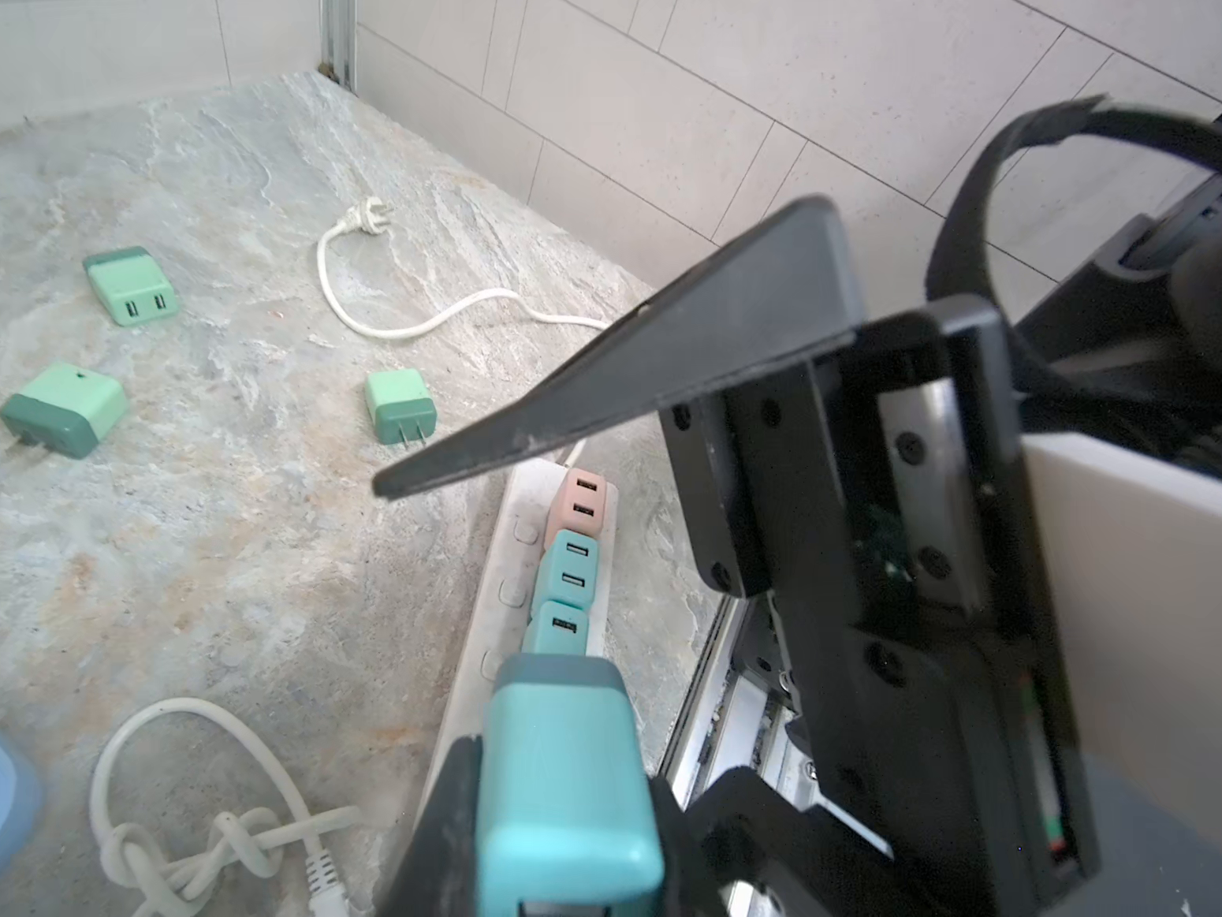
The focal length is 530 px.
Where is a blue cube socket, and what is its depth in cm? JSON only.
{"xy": [568, 836], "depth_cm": 7.2}
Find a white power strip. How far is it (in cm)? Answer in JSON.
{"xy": [499, 616], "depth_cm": 30.2}
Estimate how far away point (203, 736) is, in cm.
25.7
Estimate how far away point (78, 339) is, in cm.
36.4
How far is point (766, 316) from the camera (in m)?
0.08
